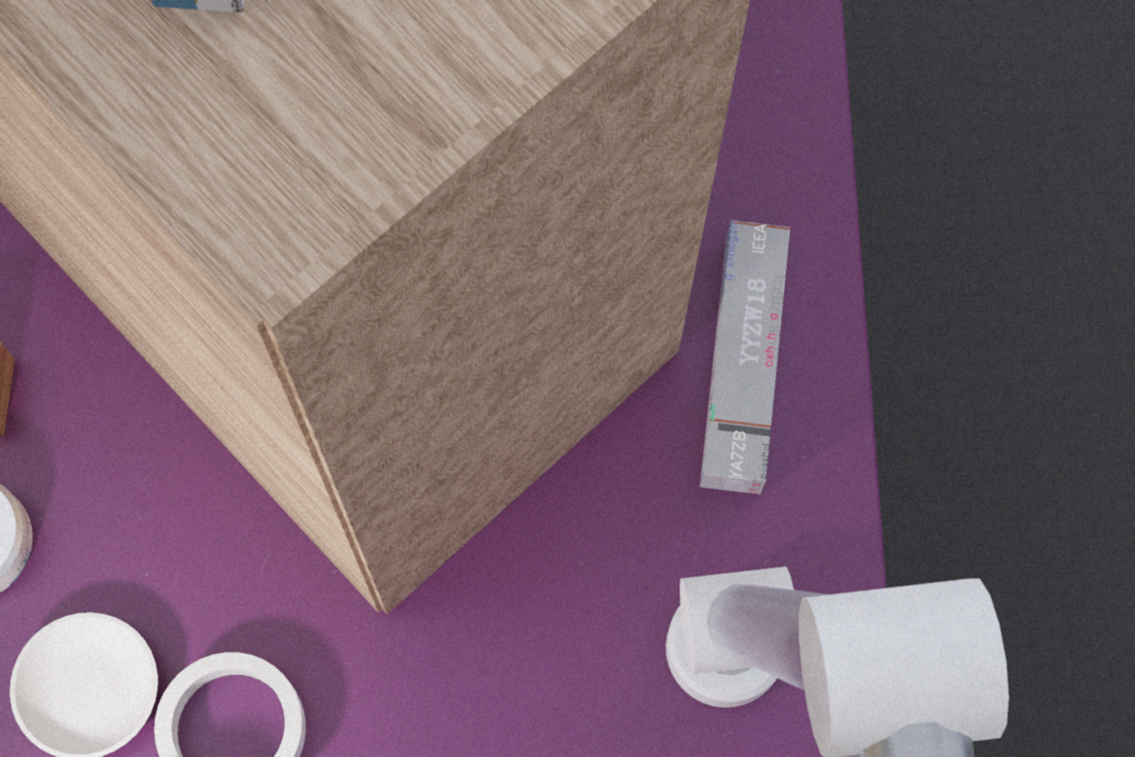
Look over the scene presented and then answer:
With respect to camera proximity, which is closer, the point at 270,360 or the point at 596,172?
the point at 270,360

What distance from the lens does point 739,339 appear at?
1.410 metres

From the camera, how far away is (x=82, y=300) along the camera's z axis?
1.454m

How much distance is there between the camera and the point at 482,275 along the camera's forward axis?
0.958 m

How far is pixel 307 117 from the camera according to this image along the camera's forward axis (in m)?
0.829

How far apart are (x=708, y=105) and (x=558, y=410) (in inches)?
13.00

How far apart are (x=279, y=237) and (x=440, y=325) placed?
0.167 metres

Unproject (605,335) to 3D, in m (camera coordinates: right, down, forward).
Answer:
(0.023, -0.027, 1.240)

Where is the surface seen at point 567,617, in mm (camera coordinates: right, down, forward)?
(0, 165, 1388)

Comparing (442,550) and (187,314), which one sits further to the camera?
(442,550)

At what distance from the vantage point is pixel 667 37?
35.18 inches

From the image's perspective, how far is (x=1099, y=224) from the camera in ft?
7.787

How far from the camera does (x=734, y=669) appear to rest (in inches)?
51.96

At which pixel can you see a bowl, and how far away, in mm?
(83, 685), 1367 mm

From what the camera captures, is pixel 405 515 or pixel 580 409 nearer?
pixel 405 515

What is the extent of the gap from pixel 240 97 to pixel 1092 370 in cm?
166.6

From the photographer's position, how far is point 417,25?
843 millimetres

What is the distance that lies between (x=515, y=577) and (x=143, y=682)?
0.863 feet
